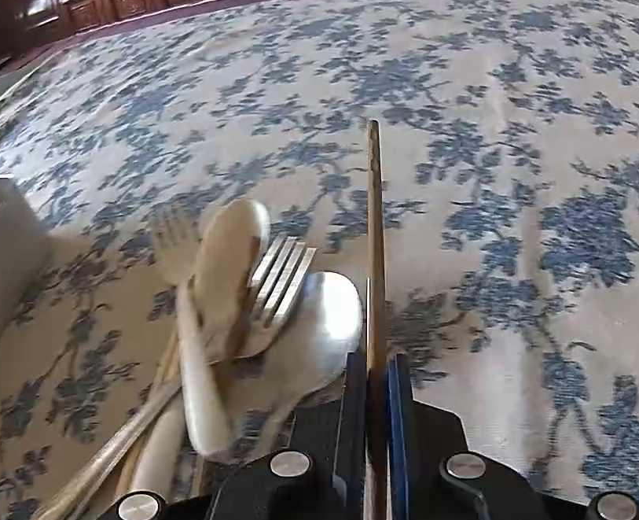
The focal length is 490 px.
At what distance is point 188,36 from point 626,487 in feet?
2.09

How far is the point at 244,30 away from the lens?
1.720ft

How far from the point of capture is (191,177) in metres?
0.31

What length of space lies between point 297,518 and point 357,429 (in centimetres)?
2.5

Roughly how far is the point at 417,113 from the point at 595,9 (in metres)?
0.31

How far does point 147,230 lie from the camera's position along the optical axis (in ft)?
0.93

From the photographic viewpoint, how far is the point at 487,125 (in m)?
0.28

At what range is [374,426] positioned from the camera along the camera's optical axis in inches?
4.22

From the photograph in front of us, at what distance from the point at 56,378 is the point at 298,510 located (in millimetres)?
194

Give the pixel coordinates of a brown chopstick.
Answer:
(376, 256)

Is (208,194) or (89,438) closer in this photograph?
(89,438)

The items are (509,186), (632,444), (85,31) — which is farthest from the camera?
(85,31)

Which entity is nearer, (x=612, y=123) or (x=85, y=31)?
(x=612, y=123)

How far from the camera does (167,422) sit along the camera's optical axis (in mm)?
176

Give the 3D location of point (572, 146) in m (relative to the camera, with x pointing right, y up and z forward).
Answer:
(0.148, 0.067, 0.253)

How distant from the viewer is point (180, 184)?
31.0 centimetres

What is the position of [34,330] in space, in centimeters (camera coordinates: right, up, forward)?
(-16.6, -4.0, 24.3)

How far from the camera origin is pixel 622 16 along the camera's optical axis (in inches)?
15.47
